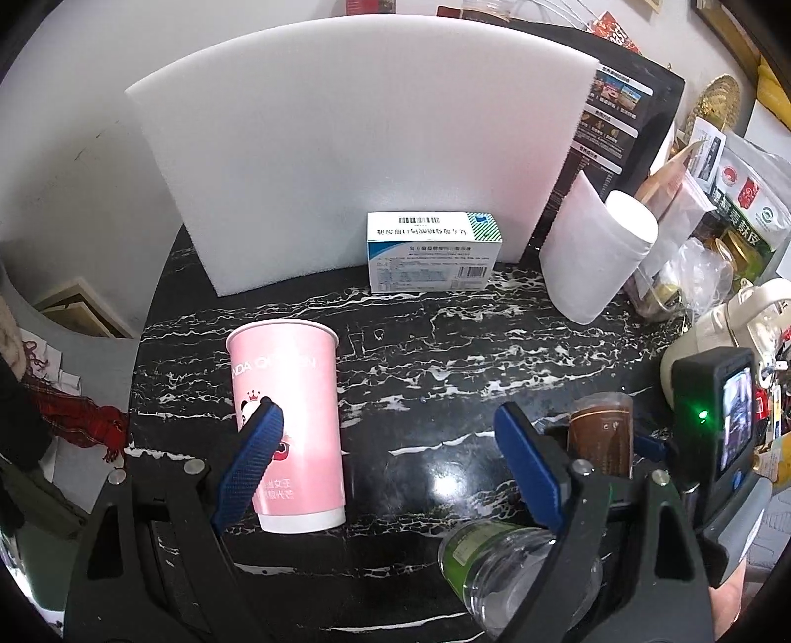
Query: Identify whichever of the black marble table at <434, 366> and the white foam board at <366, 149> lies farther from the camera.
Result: The black marble table.
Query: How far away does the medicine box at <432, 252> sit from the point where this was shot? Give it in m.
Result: Roughly 0.268 m.
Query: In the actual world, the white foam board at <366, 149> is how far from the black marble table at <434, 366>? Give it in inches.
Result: Roughly 7.7 in.
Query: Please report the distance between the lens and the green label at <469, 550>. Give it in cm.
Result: Roughly 13.4 cm.
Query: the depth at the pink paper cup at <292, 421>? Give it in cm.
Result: Roughly 17.2 cm.
